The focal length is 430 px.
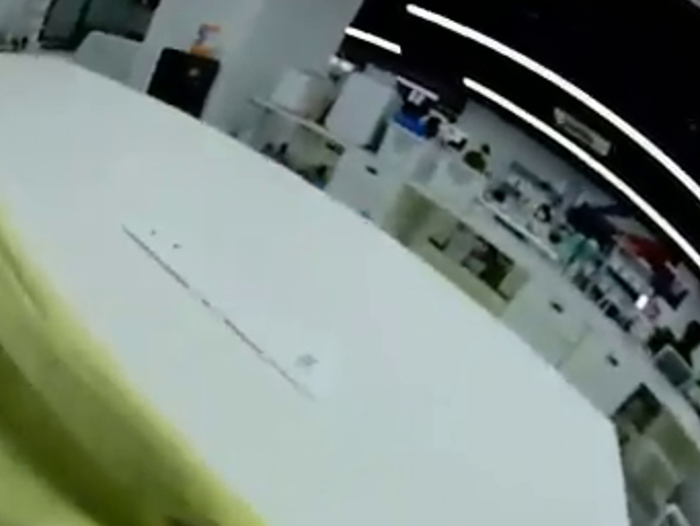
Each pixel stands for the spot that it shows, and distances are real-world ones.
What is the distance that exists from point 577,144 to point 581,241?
161.7 cm

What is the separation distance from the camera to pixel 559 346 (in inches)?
77.87

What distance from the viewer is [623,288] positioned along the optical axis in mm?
4953

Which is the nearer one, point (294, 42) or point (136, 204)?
point (136, 204)

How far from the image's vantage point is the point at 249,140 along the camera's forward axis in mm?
2983

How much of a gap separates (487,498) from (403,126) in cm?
233.8

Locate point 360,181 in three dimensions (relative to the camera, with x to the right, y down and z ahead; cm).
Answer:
(6.5, -43.8, 233.6)

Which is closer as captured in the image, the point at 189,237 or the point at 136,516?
the point at 136,516

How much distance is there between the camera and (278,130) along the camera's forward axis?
3065 millimetres

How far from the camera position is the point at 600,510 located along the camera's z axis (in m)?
0.451

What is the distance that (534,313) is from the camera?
2038 millimetres

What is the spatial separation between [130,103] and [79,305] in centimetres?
93.8

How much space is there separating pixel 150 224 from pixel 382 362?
12.29 inches

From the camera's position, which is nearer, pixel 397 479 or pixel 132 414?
pixel 132 414

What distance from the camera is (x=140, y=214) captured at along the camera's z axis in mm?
492

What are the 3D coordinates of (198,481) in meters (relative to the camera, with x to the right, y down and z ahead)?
(-0.044, 0.064, 0.111)

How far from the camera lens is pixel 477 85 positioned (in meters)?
6.257

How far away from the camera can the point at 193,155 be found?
2.653ft

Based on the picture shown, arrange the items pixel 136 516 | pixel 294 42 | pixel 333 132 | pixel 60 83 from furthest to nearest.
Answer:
pixel 294 42, pixel 333 132, pixel 60 83, pixel 136 516

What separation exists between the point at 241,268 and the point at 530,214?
649.4cm

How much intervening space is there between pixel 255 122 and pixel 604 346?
2.592m

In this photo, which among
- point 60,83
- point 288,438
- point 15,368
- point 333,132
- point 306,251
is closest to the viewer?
point 15,368

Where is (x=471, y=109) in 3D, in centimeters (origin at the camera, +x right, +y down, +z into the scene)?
(205.0, -256.1, 673.1)
